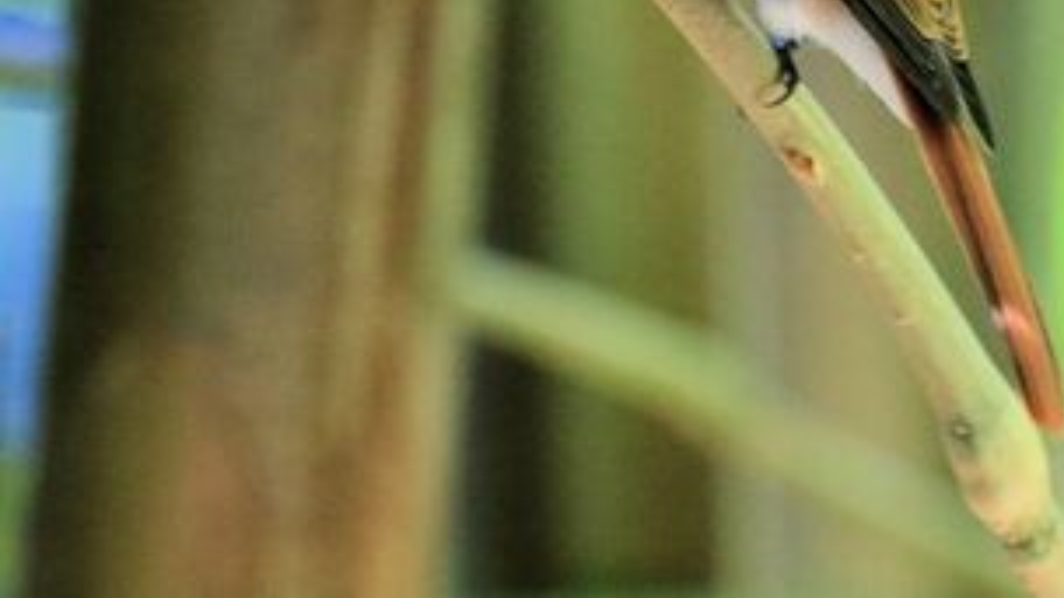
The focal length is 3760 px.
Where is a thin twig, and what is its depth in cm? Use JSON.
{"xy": [712, 400], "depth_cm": 60.1}
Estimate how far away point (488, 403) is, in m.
0.632
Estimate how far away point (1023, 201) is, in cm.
62.3
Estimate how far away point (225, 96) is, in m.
0.516
